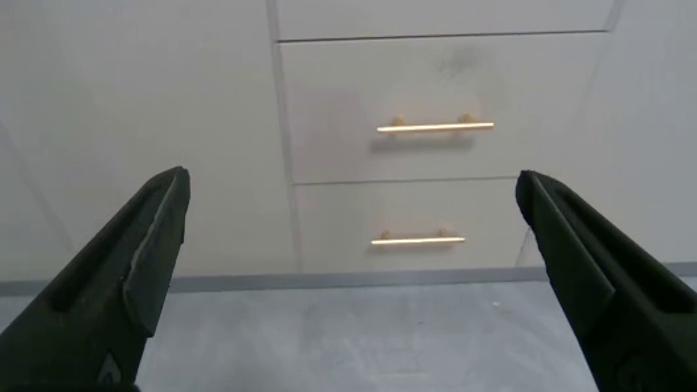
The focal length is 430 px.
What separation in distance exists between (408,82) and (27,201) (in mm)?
630

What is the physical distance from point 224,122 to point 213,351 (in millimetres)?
398

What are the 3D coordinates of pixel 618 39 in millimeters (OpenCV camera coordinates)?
(346, -202, 568)

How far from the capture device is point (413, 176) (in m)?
0.701

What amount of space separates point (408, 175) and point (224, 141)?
0.952 ft

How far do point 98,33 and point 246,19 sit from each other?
18.2 cm

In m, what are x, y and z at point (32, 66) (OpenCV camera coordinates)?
(-0.403, -0.165, 0.525)

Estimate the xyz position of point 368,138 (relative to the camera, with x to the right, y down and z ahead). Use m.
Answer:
(0.029, -0.085, 0.643)

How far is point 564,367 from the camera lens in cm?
73.5

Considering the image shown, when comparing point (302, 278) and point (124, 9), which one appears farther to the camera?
point (302, 278)

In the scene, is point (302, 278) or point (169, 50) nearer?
point (169, 50)

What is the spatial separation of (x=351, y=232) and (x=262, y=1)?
1.376 feet

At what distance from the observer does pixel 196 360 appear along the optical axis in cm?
72.1

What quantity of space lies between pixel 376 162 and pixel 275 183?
0.535ft

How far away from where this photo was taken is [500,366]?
73.4cm

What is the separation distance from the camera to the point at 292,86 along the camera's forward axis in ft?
1.888

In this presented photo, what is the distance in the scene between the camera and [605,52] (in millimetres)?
578

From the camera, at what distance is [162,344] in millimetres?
744

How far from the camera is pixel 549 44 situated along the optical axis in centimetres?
56.3

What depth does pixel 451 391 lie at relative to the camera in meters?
0.707

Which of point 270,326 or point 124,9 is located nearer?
point 124,9
